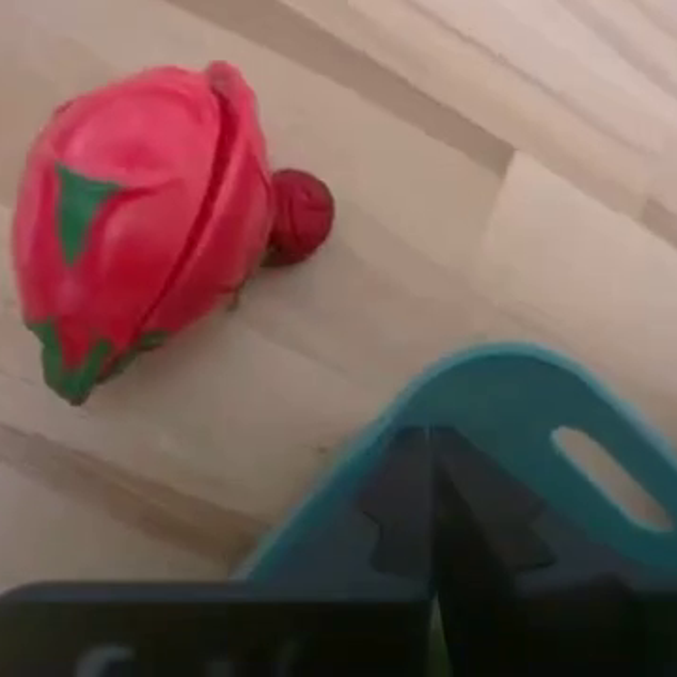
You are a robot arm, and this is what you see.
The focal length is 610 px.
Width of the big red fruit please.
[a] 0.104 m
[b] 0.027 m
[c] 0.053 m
c
